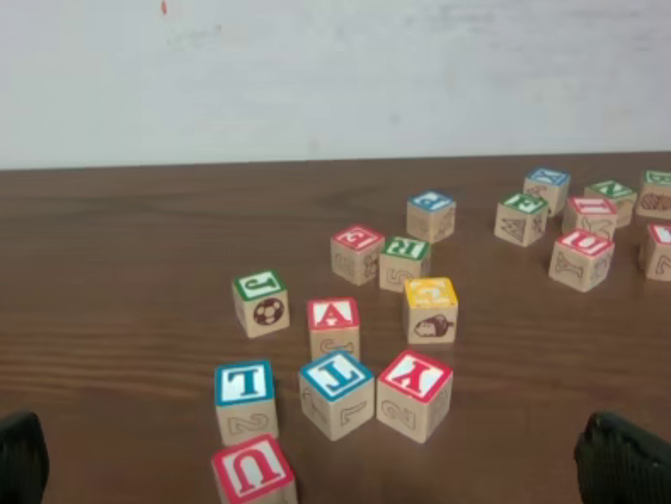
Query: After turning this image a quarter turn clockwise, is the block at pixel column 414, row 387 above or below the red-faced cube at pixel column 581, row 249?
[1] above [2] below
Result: 1
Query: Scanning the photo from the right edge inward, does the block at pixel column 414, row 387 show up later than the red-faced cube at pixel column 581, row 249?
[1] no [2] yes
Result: 2
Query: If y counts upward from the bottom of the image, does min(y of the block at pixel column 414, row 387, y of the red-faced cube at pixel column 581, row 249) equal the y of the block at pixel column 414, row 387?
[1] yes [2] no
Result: 1
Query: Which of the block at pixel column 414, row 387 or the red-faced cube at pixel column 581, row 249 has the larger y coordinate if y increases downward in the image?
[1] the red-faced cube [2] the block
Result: 2
